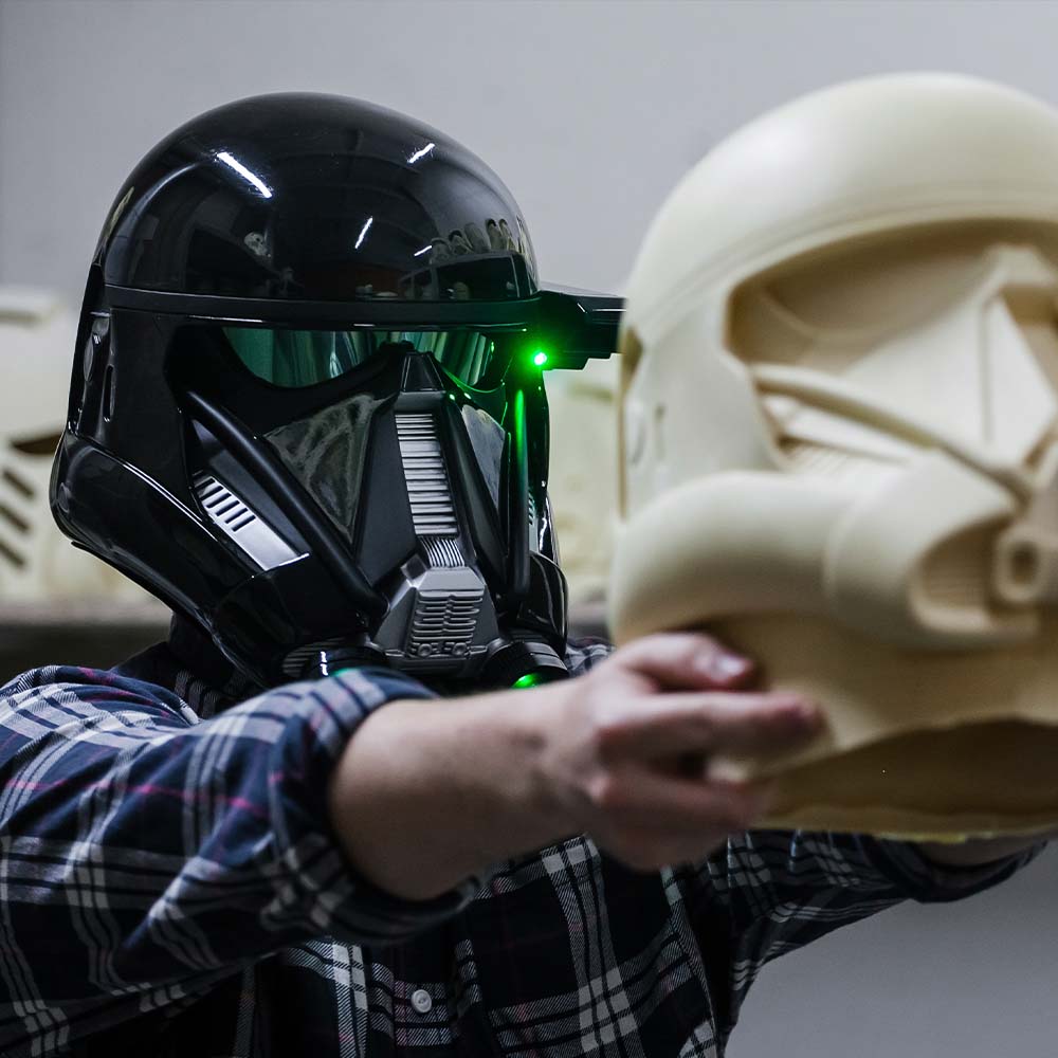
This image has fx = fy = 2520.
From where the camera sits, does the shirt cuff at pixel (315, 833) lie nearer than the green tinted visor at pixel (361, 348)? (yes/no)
Yes.
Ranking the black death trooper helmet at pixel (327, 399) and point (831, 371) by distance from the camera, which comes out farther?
black death trooper helmet at pixel (327, 399)
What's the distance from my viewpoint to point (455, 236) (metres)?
1.412
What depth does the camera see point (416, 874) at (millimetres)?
1052
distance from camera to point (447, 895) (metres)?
1.071
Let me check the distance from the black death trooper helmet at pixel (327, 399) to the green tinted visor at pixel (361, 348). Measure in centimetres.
3.4
